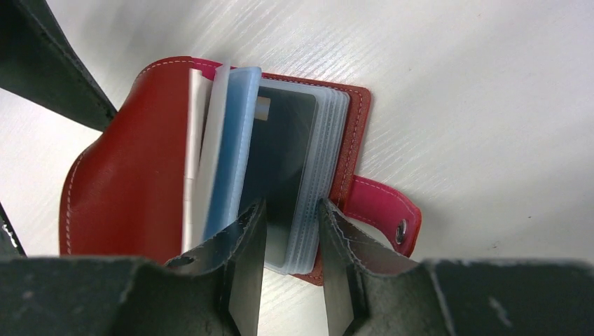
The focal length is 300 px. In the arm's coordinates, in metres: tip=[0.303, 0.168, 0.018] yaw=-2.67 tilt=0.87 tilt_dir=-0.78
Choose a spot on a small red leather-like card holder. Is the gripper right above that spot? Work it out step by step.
Small red leather-like card holder: at (122, 192)
Going straight down, the gripper lands at: (292, 203)
Gap right in the picture ≈ -0.085 m
Gap up in the picture ≈ 0.004 m
Picture right, in the arm's axes = (cos(yaw), sin(yaw)) = (cos(-2.67), sin(-2.67)) = (-0.891, -0.454)
Picture up, in the arm's axes = (-sin(yaw), cos(yaw)) = (0.454, -0.891)
Move = gap right × picture right + gap up × picture up = -0.085 × (-0.891, -0.454) + 0.004 × (0.454, -0.891) = (0.078, 0.035) m
Target = tip + move = (0.303, 0.168) + (0.078, 0.035) = (0.381, 0.203) m
Distance to move = √(0.078² + 0.035²) = 0.085 m
Lined up (within 0.02 m)? 0.085 ≥ 0.02, so no
